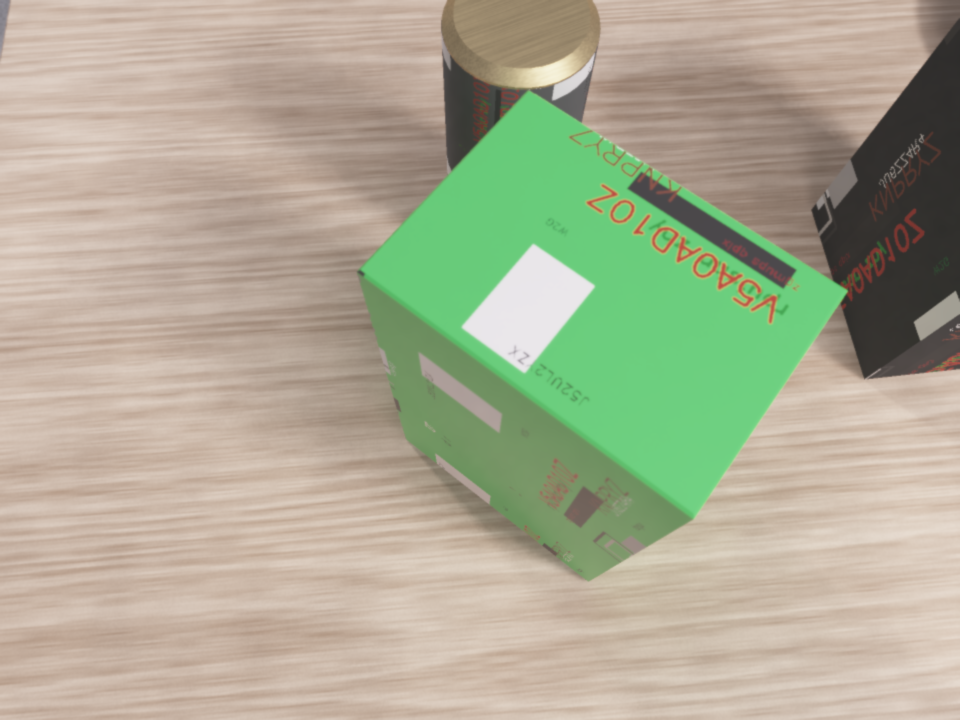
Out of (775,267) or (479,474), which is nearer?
(775,267)

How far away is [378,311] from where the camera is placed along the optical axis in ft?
0.669

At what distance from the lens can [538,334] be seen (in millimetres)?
182

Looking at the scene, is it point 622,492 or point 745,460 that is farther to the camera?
point 745,460

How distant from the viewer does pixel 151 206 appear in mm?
377

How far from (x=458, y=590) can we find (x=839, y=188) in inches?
9.80

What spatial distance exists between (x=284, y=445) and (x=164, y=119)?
189mm

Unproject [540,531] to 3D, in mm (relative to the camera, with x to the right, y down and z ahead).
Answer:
(24, 67, 298)

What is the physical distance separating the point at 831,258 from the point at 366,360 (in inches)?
8.88

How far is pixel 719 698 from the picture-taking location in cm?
30.1

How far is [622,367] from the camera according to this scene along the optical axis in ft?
0.590

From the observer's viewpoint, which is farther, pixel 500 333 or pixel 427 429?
pixel 427 429

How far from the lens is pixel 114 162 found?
0.386m

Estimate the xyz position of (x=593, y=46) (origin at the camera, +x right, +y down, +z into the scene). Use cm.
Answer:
(3.7, -10.2, 25.0)

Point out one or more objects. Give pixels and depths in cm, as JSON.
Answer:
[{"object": "box", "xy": [584, 335], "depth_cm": 18.3}]

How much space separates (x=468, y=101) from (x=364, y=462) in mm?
158

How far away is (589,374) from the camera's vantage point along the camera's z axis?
0.587 ft

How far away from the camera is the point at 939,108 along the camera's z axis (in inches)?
11.05
